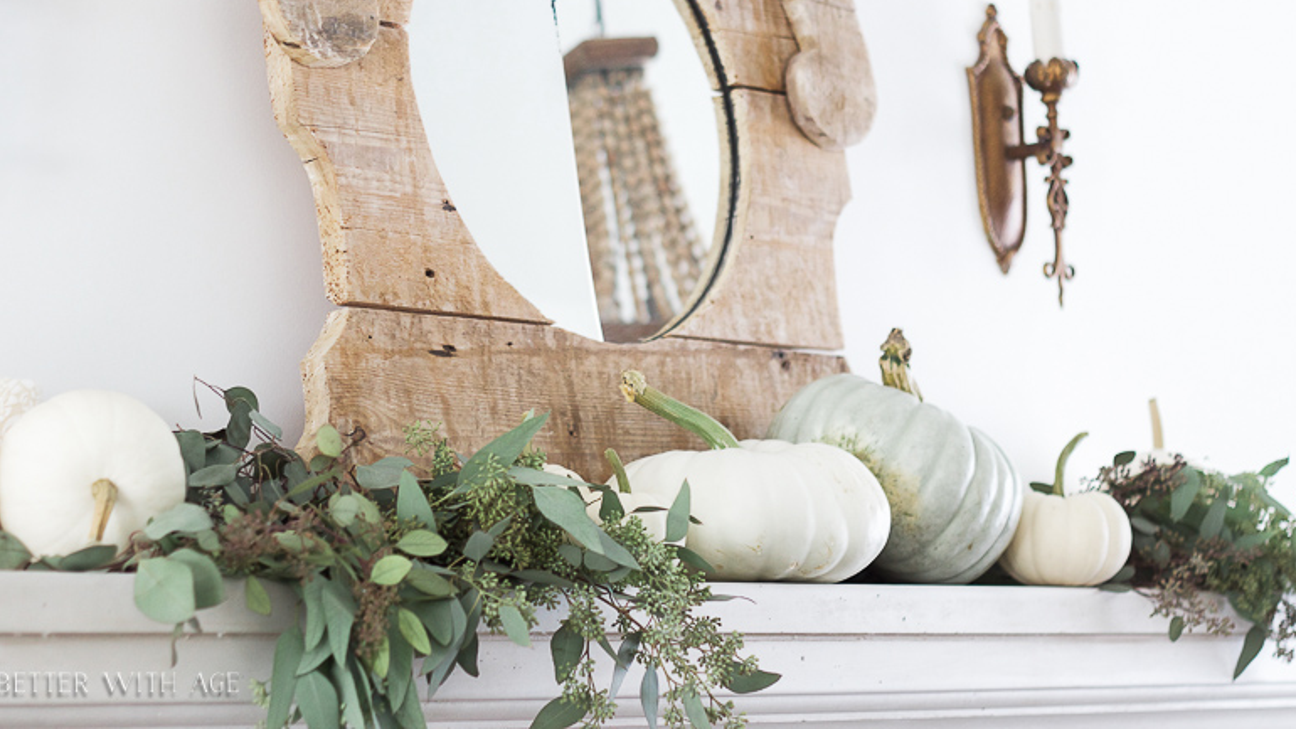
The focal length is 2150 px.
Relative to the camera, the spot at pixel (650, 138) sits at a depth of 1.84 m.
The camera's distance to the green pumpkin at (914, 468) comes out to 1.65 m.
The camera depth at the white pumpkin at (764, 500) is 1.54 m.
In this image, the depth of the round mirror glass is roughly 1.79 m.
